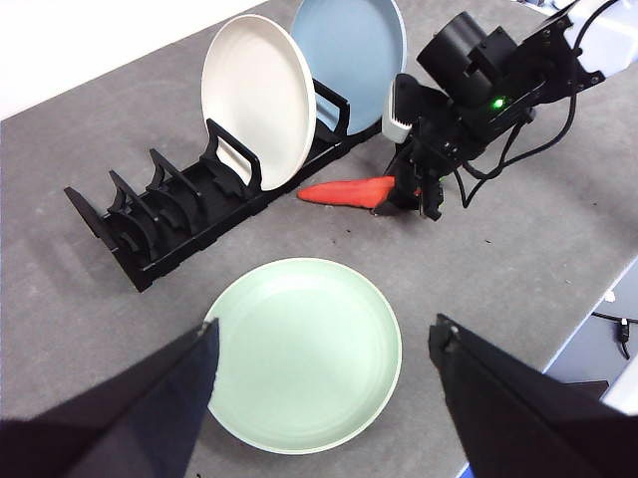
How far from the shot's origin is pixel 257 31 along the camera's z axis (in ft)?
1.710

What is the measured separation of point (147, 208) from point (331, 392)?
0.892 feet

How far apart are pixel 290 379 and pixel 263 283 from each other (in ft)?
0.354

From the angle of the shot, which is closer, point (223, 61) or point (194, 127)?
point (223, 61)

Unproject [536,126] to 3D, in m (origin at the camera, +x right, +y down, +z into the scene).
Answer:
(0.310, -0.167, 0.672)

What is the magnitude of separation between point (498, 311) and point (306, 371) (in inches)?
8.53

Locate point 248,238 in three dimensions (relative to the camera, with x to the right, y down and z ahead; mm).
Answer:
(-96, -2, 557)

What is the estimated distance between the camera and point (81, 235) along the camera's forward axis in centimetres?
56.2

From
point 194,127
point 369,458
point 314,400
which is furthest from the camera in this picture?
point 194,127

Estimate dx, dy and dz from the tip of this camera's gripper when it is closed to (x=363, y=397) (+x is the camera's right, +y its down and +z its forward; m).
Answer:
(0.035, 0.122, 0.295)

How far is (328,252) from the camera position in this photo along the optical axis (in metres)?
0.542

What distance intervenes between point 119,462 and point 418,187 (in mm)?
469

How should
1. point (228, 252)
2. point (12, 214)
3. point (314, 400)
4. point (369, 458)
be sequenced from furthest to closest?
point (12, 214)
point (228, 252)
point (314, 400)
point (369, 458)

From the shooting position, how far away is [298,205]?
1.929 feet

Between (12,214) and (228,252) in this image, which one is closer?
(228,252)

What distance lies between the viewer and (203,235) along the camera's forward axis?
21.14 inches

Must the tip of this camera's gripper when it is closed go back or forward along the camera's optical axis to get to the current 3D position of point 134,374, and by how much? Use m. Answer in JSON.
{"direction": "back", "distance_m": 0.038}

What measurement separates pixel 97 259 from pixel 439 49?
442mm

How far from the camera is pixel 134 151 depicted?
2.150 feet

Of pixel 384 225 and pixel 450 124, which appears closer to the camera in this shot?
pixel 450 124

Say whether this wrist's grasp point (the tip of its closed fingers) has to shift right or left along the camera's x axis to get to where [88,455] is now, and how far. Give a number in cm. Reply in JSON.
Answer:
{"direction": "left", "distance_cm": 3.7}

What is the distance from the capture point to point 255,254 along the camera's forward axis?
542 millimetres

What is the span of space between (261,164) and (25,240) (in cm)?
30.5

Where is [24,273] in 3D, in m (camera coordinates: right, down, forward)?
(-0.352, 0.039, 0.530)

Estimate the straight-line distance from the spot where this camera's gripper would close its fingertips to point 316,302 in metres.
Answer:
0.362

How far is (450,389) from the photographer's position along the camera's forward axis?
0.383 feet

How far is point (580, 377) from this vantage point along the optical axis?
1.213 meters
